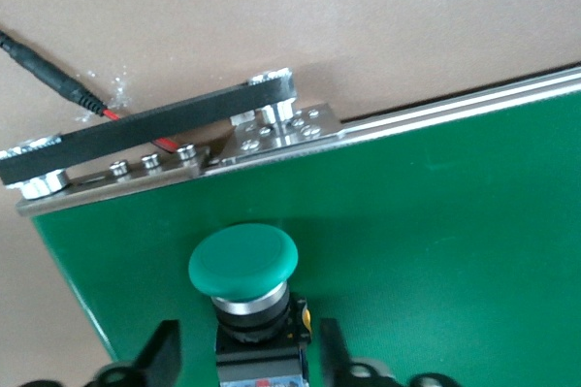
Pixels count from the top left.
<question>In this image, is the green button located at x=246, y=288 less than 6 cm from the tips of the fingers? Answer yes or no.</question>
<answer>Yes</answer>
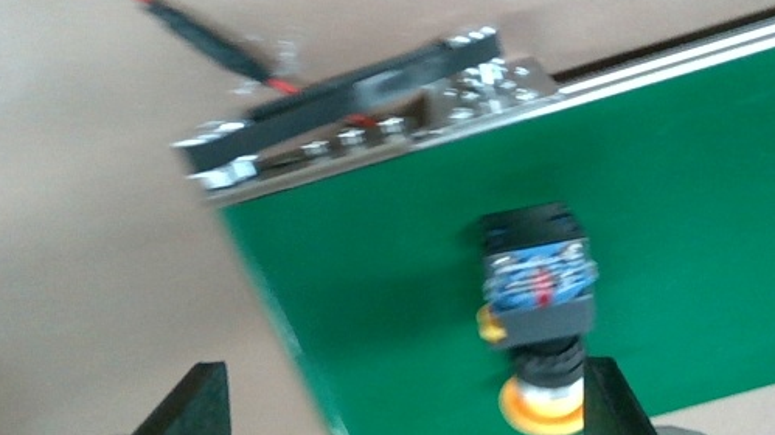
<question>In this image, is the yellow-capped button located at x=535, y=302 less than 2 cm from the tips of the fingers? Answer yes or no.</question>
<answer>No</answer>
